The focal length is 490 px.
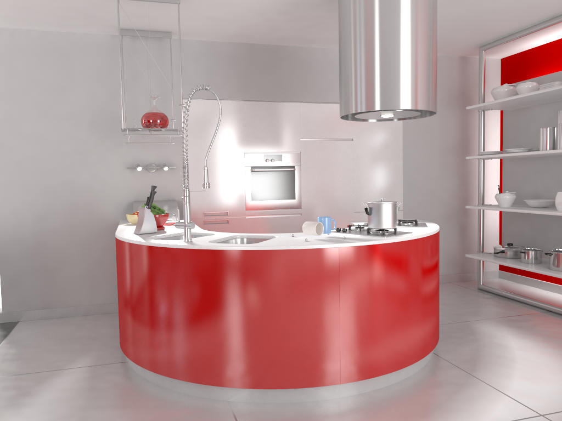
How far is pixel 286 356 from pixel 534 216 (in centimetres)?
350

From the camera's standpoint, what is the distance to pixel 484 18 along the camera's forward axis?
4.23 m

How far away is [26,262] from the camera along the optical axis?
440cm

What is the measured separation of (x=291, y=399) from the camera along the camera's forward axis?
2.69 m

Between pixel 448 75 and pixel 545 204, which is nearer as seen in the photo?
pixel 545 204

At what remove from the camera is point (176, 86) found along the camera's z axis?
4.69 m

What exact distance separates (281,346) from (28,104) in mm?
3281

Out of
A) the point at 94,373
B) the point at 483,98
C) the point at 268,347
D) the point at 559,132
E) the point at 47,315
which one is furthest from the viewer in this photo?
the point at 483,98

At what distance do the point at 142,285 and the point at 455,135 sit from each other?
13.5ft

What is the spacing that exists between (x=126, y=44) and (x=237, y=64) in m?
1.06

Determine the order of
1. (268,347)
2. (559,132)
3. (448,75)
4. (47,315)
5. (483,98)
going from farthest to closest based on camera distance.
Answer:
1. (448,75)
2. (483,98)
3. (47,315)
4. (559,132)
5. (268,347)

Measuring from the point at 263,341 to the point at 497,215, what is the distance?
13.9ft

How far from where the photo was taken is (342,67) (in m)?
3.22

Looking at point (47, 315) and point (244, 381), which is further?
point (47, 315)

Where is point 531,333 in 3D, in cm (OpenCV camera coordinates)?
(195, 96, 378)

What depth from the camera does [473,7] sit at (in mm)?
3952

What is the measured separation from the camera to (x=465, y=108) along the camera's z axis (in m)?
5.61

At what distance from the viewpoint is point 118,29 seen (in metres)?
3.49

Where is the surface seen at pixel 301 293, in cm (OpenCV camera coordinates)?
(11, 45, 262)

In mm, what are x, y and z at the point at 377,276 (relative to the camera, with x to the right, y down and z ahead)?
(545, 374, 2752)

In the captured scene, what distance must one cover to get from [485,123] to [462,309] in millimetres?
2398

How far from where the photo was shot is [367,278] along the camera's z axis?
2.72 metres

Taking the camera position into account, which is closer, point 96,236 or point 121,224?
point 121,224
